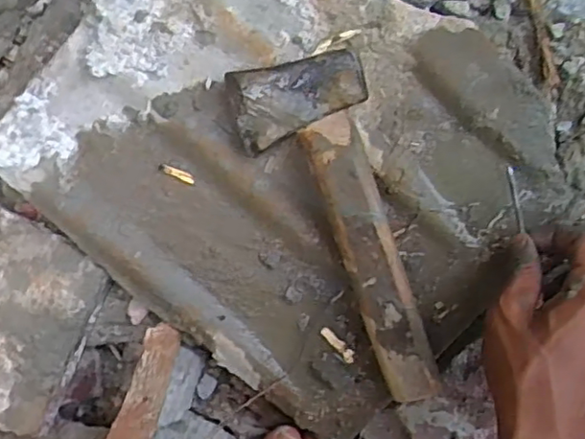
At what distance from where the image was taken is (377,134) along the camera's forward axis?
43.9 centimetres

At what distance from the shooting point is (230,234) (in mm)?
449

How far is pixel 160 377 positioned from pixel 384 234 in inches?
7.95

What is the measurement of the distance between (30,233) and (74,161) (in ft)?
0.240

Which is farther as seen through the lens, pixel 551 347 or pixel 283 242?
pixel 283 242

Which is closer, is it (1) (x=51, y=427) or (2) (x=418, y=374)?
(2) (x=418, y=374)

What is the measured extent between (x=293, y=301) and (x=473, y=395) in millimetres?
156

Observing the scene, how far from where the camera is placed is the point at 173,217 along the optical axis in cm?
44.2

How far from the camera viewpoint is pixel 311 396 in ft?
1.534

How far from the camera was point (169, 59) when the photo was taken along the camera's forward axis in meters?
0.418

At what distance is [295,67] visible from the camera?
39.7 centimetres

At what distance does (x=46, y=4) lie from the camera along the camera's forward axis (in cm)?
43.0

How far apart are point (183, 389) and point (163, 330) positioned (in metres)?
0.080

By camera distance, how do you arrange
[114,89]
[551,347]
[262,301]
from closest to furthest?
[551,347]
[114,89]
[262,301]

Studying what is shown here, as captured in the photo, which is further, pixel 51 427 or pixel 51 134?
pixel 51 427

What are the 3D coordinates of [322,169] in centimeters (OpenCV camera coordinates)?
(2.0, -3.3, 40.8)

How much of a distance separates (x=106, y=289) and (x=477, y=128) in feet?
0.970

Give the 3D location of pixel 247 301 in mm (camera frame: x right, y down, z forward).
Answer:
(-33, 60, 459)

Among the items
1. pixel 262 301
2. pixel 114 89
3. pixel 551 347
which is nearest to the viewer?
pixel 551 347

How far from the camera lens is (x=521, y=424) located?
1.151 ft

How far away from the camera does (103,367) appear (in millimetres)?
521

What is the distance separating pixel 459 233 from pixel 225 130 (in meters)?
0.182

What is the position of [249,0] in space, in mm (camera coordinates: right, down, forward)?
(-28, -145, 414)
